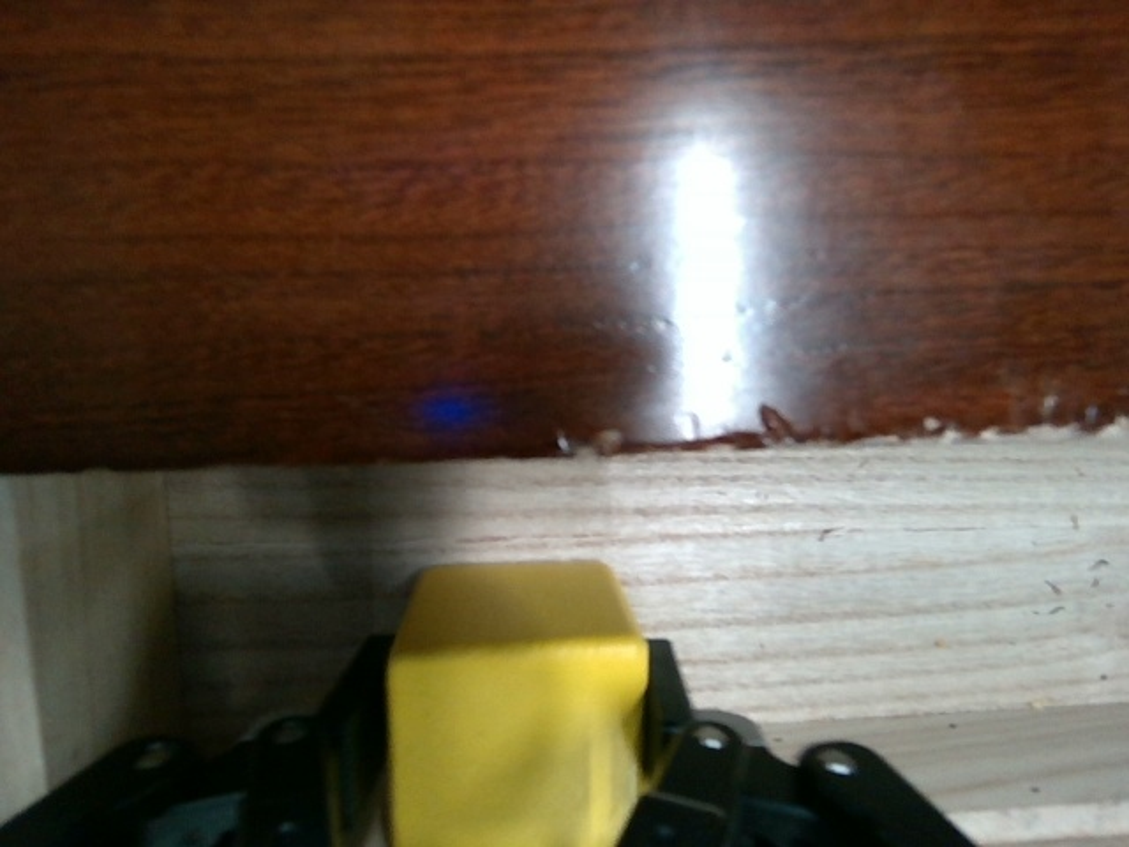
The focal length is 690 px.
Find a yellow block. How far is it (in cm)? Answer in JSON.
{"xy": [519, 660], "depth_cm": 12.7}
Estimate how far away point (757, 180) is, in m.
0.085
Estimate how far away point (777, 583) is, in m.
0.183
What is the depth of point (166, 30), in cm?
7.7
